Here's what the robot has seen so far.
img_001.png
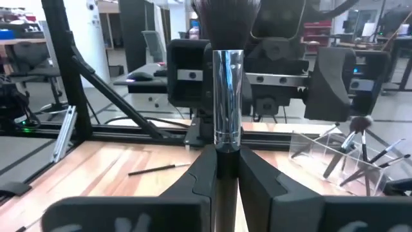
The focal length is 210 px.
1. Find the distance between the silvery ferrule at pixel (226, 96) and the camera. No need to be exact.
about 9 centimeters
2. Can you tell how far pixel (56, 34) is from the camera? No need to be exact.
about 48 centimeters
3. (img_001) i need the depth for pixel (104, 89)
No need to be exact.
about 53 centimeters
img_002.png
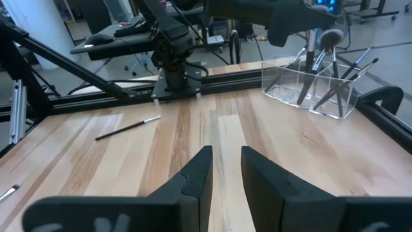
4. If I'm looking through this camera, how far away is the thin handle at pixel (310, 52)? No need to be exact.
about 40 centimeters
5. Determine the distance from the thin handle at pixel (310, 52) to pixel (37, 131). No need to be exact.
about 63 centimeters
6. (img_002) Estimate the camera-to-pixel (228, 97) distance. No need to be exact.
about 50 centimeters
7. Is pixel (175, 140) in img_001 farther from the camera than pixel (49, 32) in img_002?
no
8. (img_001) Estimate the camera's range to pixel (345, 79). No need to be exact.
about 17 centimeters
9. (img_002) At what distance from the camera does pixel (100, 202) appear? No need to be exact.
about 4 centimeters
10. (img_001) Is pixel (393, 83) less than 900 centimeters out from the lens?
yes
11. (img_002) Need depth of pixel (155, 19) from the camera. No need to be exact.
about 44 centimeters
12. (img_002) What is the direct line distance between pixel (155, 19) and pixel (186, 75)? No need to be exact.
about 14 centimeters
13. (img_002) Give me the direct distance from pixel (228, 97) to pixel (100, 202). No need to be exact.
about 47 centimeters
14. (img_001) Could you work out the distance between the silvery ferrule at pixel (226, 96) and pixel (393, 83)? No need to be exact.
about 512 centimeters
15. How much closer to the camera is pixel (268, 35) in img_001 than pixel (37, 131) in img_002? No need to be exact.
29 centimeters
